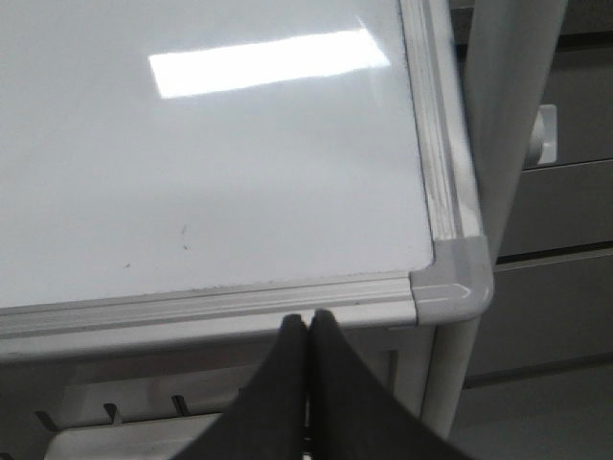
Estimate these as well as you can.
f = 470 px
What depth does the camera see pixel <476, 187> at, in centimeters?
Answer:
19.0
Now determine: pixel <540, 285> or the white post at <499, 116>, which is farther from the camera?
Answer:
pixel <540, 285>
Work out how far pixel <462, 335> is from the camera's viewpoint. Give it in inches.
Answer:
9.7
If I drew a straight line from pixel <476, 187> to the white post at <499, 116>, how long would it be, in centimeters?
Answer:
3.0
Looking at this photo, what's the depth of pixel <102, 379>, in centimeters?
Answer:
21.9
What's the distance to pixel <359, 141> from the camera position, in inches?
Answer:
7.6
